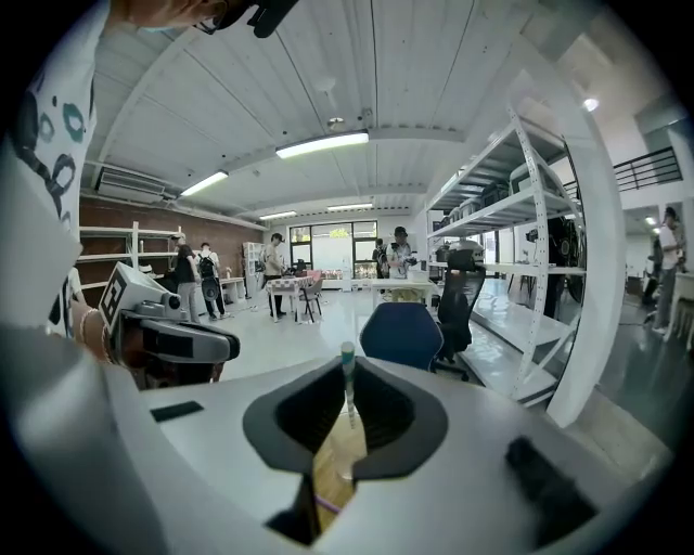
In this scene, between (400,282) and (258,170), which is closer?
(400,282)

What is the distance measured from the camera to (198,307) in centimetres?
309.9

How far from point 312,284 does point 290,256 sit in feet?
7.274

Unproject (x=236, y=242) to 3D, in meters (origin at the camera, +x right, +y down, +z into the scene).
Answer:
(-3.772, -1.205, 4.788)

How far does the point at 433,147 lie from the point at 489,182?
1.446 metres

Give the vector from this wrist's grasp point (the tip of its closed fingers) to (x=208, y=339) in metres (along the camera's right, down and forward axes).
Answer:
(-0.116, 0.001, 0.005)

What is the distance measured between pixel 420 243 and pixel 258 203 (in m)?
4.931

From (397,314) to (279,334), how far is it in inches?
85.94

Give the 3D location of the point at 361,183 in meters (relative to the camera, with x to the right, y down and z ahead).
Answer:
(0.284, -2.223, 3.525)

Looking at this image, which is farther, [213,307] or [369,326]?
[213,307]

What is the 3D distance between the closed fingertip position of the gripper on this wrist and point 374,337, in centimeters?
83.5

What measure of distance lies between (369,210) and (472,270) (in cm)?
406.9

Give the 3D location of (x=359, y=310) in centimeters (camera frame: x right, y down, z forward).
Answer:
(22.0, 71.8, 356.7)

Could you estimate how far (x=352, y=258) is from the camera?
4.707 m

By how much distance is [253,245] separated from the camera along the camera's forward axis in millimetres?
5299

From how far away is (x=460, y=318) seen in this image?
1.146 meters

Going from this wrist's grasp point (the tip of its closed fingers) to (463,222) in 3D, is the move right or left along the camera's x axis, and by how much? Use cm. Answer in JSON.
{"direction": "right", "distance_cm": 108.7}

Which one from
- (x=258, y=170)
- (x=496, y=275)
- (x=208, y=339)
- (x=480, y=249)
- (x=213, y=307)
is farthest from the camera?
(x=496, y=275)

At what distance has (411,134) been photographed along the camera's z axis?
1718mm

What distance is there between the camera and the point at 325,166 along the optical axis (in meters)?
2.749

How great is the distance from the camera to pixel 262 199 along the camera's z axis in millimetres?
3899

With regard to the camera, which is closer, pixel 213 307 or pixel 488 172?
pixel 488 172

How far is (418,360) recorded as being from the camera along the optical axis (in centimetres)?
85.6

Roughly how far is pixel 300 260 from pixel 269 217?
5.424 feet

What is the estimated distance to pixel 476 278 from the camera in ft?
3.407

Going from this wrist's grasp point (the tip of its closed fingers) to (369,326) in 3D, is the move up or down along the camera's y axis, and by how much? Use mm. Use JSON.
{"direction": "down", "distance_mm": 220}

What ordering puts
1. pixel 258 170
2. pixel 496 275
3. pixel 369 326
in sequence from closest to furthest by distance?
pixel 369 326 < pixel 258 170 < pixel 496 275
